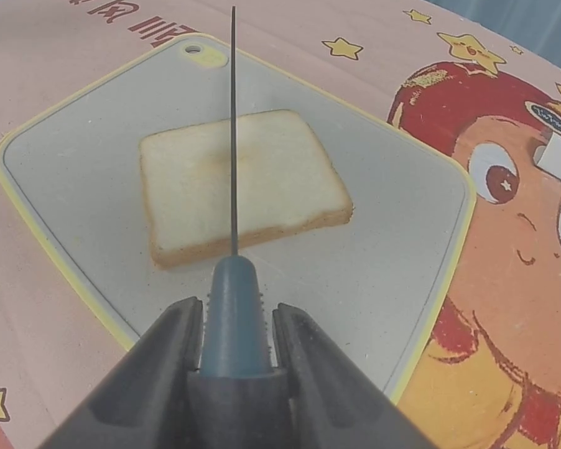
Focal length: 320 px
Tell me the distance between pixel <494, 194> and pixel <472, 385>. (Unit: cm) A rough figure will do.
Around 12 centimeters.

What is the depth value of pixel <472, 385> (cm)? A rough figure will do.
14 centimeters.

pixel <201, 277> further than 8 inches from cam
no

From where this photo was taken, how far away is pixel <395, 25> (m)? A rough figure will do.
0.30 meters or so.

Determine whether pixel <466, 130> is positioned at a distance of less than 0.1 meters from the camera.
no

